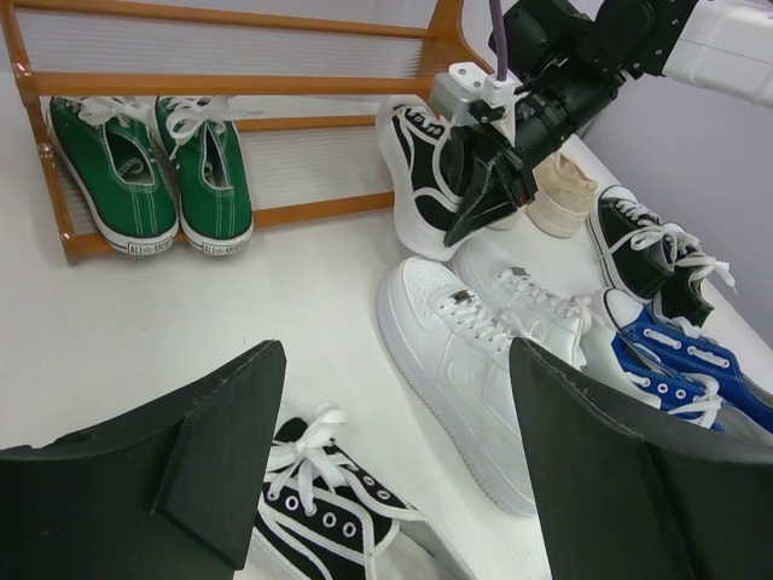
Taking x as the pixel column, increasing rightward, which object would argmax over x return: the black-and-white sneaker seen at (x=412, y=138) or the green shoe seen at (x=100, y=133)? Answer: the black-and-white sneaker
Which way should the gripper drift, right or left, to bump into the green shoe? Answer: left
